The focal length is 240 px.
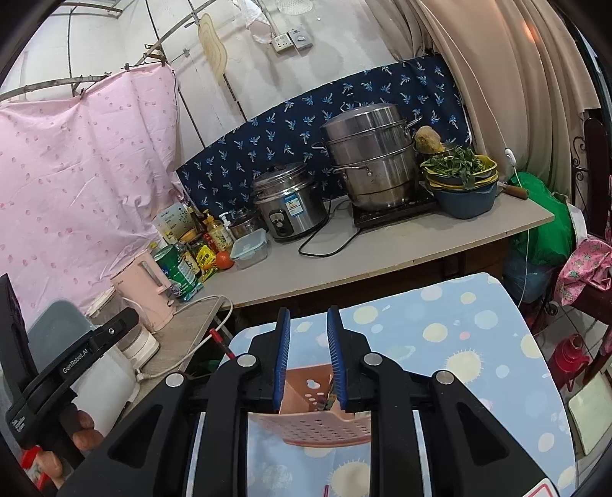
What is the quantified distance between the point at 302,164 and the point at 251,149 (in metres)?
0.329

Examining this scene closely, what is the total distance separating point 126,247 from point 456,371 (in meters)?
1.098

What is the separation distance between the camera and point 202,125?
3.437 feet

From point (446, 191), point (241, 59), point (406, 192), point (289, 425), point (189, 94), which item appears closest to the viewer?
point (289, 425)

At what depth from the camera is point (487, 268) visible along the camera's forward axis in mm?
634

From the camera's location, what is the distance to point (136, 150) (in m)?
0.800

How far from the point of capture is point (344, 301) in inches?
25.82

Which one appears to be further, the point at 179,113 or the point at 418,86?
the point at 179,113

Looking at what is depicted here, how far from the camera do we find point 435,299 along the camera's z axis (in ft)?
1.424

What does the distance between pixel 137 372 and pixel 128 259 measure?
514 mm

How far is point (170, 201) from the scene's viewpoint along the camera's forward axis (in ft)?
3.537

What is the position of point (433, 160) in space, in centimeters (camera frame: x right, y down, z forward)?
(34.3, -26.3, 54.3)

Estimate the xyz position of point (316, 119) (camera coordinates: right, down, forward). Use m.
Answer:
(0.038, -0.589, 0.894)

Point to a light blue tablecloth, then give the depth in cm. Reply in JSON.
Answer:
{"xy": [459, 344], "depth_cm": 32.3}

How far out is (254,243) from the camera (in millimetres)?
861

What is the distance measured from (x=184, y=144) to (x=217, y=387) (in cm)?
142.0

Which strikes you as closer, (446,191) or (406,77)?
(446,191)

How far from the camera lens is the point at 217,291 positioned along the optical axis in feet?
2.613
